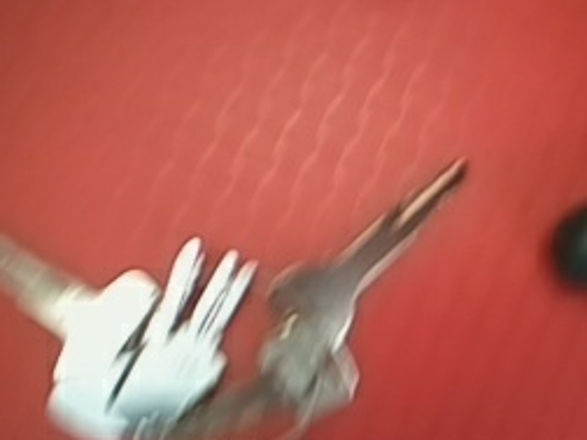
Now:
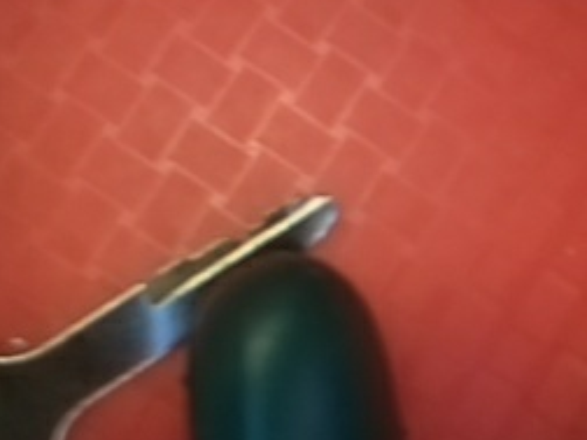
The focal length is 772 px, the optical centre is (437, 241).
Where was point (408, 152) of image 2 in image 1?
[498, 131]
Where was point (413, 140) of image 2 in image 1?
[499, 125]
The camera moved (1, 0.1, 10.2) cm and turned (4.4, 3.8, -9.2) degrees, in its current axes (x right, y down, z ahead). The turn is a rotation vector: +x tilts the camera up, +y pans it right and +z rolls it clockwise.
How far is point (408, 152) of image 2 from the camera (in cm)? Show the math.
Same point in image 1: (498, 131)
Lens distortion: small
With the camera's turn undone = (498, 131) rotated by (-4.4, -3.8, 9.2) degrees = (458, 198)
Shift in x = 458 - 408 = 50 px
Pixels from centre = 458 - 437 = 21 px
Depth = (focal length * move right - pixels from centre * move ahead) / shift = (772 * 1 - 21 * 10.2) / 50 = (772 - 214.2) / 50 = 557.8 / 50 = 11.2 cm
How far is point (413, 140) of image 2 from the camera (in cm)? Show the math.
Same point in image 1: (499, 125)
Lens distortion: small
With the camera's turn undone = (499, 125) rotated by (-4.4, -3.8, 9.2) degrees = (460, 192)
Shift in y = 192 - 140 = 52 px
Pixels from centre = 192 - 241 = -49 px
Depth = (focal length * move down - pixels from centre * move ahead) / shift = (772 * 0.1 - (-49) * 10.2) / 52 = (77.2 - (-499.8)) / 52 = 577 / 52 = 11.1 cm
